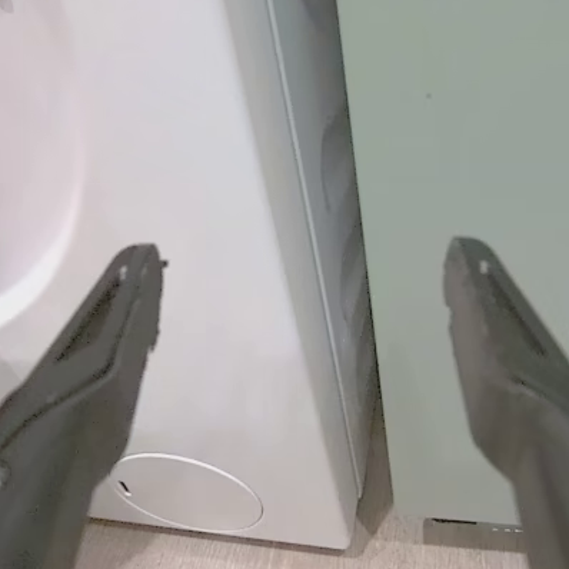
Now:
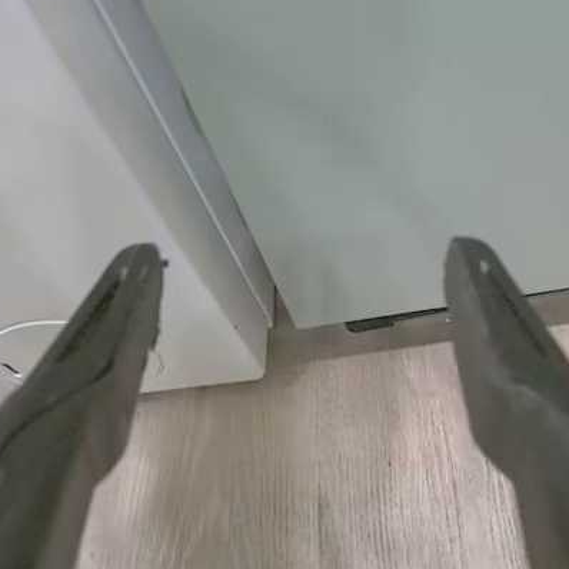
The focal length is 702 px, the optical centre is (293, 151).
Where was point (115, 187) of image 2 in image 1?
[282, 365]
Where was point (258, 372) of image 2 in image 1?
[343, 541]
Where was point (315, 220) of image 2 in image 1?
[442, 427]
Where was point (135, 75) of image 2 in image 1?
[330, 282]
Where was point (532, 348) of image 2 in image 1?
on the gripper
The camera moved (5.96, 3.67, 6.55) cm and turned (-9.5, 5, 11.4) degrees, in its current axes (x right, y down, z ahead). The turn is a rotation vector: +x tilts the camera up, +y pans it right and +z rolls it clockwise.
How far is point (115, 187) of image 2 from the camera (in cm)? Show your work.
Match in image 1: (282, 365)
Lens distortion: small
Without the rotation = (282, 365) rotated by (9.5, -5, -11.4) degrees = (252, 248)
Shift in x = 252 − 115 = 137 px
Pixels from centre = 252 − 293 = -41 px
Depth = (focal length × move right − pixels from centre × move ahead) ÷ shift = (702 × 5.96 − (-41) × 6.55) ÷ 137 = (4183.92 − (-268.55)) ÷ 137 = 4452.47 ÷ 137 = 32.5 cm
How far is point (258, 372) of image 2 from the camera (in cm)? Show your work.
Match in image 1: (343, 541)
Lens distortion: small
Without the rotation = (343, 541) rotated by (9.5, -5, -11.4) degrees = (340, 389)
Shift in x = 340 − 258 = 82 px
Pixels from centre = 340 − 293 = 47 px
Depth = (focal length × move right − pixels from centre × move ahead) ÷ shift = (702 × 5.96 − 47 × 6.55) ÷ 82 = (4183.92 − 307.85) ÷ 82 = 3876.07 ÷ 82 = 47.3 cm
